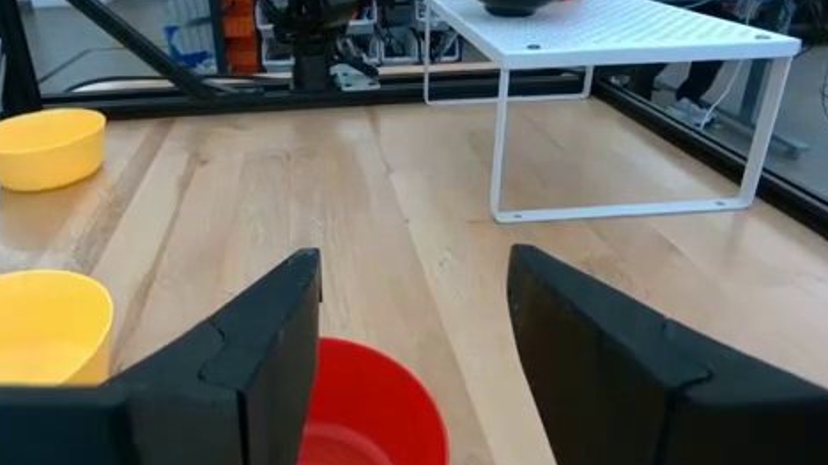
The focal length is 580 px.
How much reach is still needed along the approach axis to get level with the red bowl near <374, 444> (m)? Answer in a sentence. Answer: Measured along the approach axis, the fingertips are short of the red bowl near <374, 444> by 0.106 m.
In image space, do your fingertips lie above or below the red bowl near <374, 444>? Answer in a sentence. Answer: In the 2D image, the fingertips are above the red bowl near <374, 444>.
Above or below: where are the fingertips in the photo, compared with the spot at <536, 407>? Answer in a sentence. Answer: The fingertips appear above the spot at <536, 407> in the photo.
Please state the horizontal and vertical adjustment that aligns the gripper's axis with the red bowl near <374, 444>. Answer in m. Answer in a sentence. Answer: Aligning the claw with the red bowl near <374, 444> in the gripper's frame takes 0.002 m to the left and 0.153 m down.
